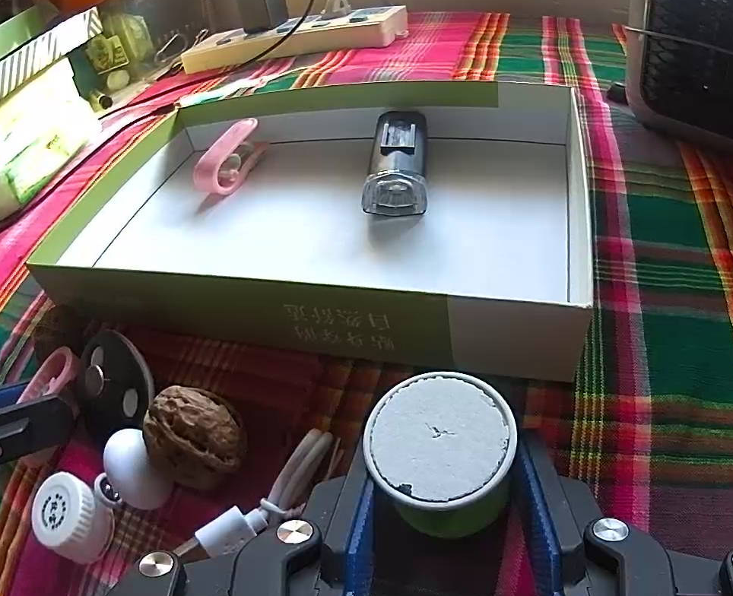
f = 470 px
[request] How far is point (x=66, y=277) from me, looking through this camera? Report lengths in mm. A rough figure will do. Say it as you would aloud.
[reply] One hundred seventy-five millimetres.
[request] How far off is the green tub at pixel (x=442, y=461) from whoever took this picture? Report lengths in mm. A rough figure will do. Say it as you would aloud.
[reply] Ninety-five millimetres.
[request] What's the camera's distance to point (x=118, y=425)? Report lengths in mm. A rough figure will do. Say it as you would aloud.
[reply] One hundred forty-one millimetres.
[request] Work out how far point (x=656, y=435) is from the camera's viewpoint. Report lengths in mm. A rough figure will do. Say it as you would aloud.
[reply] One hundred thirteen millimetres.
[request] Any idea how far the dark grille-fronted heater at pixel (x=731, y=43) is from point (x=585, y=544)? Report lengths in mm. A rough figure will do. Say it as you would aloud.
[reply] Two hundred thirty-five millimetres.
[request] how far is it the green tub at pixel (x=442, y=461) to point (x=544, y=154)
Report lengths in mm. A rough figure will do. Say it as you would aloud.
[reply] One hundred seventy-five millimetres.
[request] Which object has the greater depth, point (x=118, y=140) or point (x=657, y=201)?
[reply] Point (x=118, y=140).
